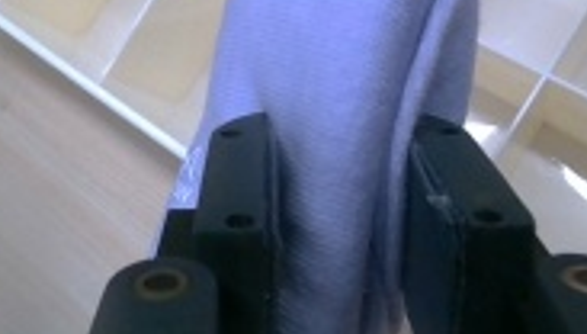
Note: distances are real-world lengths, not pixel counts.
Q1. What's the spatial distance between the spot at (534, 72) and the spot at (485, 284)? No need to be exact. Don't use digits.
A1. one hundred twenty-seven millimetres

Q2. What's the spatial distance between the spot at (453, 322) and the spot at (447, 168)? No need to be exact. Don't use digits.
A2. nineteen millimetres

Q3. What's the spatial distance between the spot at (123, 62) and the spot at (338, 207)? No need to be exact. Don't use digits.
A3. one hundred forty-three millimetres

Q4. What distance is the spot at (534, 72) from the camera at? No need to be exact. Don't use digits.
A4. one hundred eighty-eight millimetres

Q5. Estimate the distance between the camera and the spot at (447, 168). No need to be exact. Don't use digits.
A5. eighty-six millimetres

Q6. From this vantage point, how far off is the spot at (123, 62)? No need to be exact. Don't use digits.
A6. two hundred nineteen millimetres

